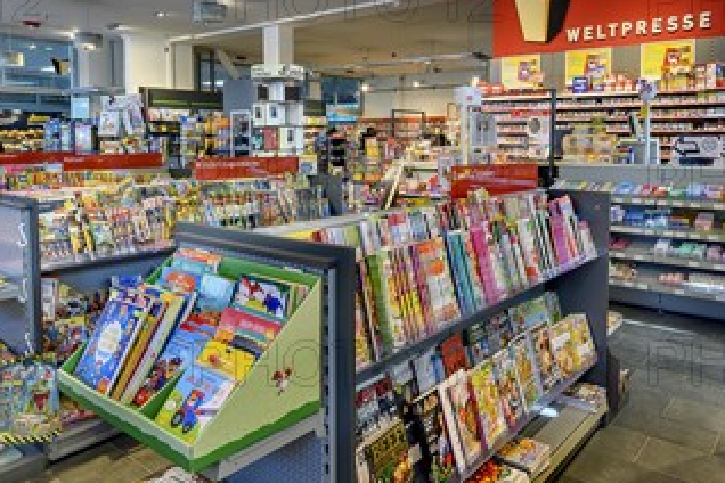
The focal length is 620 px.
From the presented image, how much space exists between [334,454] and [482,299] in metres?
1.06

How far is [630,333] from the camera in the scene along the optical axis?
5.33 meters

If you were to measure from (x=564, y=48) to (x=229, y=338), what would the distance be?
8.45 metres

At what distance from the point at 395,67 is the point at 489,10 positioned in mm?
8029

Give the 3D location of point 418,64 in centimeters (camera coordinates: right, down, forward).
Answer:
(176, -540, 1888)

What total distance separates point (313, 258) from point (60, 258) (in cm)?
238

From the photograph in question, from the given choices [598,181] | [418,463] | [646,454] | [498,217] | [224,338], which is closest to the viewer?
[224,338]

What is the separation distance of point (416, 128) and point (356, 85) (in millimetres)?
9080

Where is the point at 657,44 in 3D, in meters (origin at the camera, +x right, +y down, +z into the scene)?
(3.86, -2.57, 7.78)

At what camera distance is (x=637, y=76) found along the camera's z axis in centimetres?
799

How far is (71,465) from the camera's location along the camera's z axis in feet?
11.1

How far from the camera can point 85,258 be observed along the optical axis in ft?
11.6

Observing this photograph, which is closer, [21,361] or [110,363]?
[110,363]

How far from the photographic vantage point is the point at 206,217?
414 cm

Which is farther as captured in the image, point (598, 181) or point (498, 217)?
point (598, 181)

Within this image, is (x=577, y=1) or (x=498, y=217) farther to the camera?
(x=577, y=1)

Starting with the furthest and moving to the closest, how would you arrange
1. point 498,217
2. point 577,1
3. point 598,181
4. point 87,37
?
point 87,37 → point 577,1 → point 598,181 → point 498,217

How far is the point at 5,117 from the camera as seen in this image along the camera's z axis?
15.0m

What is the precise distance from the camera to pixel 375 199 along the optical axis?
5233 millimetres

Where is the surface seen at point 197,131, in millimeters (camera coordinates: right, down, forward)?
(-3319, -2253, 12993)

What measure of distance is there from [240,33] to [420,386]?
1306 centimetres

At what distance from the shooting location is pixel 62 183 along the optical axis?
564 cm

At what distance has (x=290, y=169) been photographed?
5925 millimetres
